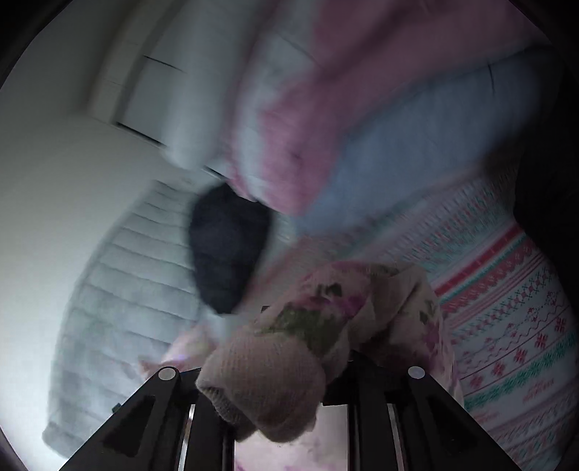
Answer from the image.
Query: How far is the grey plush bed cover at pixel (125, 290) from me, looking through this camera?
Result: 31 in
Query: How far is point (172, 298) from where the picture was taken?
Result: 35 in
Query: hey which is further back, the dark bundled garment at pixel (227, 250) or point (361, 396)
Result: the dark bundled garment at pixel (227, 250)
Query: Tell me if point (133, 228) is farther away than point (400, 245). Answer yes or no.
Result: yes
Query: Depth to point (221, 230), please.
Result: 25 in
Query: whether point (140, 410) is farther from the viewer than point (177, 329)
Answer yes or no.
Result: no
